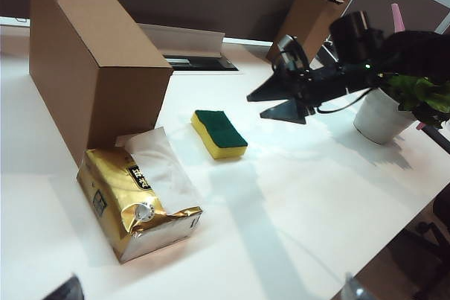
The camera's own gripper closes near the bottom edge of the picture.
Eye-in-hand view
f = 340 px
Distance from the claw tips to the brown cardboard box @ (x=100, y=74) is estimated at 0.33 m.
